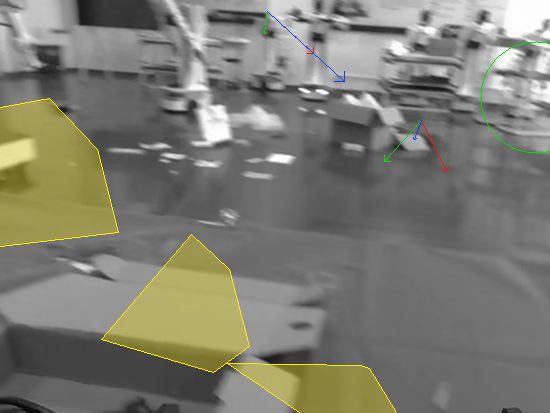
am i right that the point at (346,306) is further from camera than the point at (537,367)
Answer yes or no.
Yes.
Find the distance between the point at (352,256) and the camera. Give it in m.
0.703 metres.
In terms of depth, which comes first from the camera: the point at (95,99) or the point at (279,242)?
The point at (279,242).
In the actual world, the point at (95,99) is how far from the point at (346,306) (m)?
5.718 metres.
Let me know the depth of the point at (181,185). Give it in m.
3.246 metres.
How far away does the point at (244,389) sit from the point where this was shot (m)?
0.345 metres.
